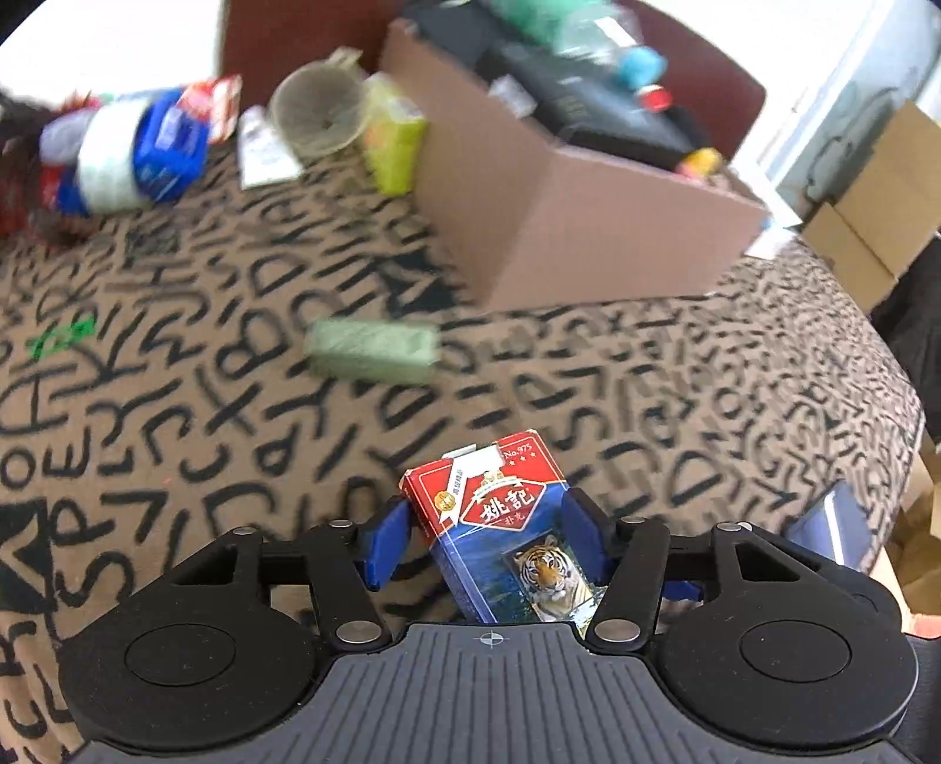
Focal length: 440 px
**Question:** How wide should I open the fingers to get around the green packet at (380, 351)?
**Answer:** 2.8 cm

**Question:** How much is the distance from the green packet at (380, 351) to the cardboard box at (844, 264)?
**Answer:** 148.3 cm

**Question:** I'm curious how long the green packet at (380, 351) is.
**Answer:** 6.3 cm

**Question:** Hey, which is nearer the camera, the cardboard box at (844, 264) or the green packet at (380, 351)?
**Answer:** the green packet

